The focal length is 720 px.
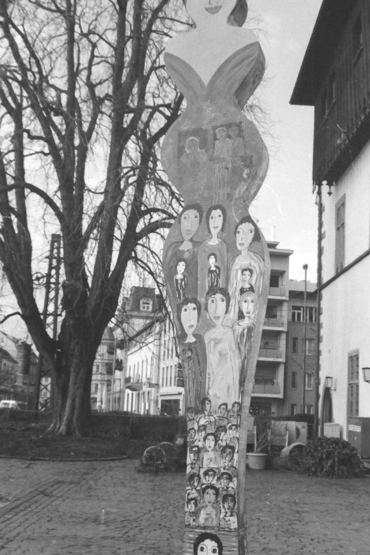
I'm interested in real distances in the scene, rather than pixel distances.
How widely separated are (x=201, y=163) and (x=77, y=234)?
15251 mm

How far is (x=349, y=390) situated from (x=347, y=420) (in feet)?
3.00

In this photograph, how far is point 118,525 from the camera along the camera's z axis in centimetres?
879

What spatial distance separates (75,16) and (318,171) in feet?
30.6

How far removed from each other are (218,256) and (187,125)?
2.80 ft

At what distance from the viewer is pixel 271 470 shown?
1736 cm

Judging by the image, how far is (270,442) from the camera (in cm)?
2055

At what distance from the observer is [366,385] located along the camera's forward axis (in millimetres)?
18674

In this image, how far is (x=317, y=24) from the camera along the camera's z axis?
22.4 metres

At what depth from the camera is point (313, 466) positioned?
16129 mm

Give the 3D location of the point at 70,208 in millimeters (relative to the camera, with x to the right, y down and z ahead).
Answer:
(-3295, -1990, 20778)

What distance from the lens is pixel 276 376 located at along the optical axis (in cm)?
5965

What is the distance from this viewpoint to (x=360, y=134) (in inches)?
772

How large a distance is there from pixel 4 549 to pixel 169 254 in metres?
4.59

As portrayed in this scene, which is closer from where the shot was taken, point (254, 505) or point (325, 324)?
point (254, 505)

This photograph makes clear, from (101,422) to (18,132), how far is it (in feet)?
39.7

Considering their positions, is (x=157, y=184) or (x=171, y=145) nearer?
(x=171, y=145)

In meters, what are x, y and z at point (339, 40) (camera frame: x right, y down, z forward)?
(4.82, -7.38, 22.46)

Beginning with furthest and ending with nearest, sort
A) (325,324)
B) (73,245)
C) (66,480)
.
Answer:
(325,324) → (73,245) → (66,480)

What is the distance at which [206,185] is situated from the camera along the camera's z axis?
4106 mm

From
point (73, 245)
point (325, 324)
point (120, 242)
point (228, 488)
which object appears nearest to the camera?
point (228, 488)

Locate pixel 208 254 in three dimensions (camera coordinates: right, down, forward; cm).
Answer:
(13, -13, 402)

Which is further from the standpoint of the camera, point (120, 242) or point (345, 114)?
point (345, 114)
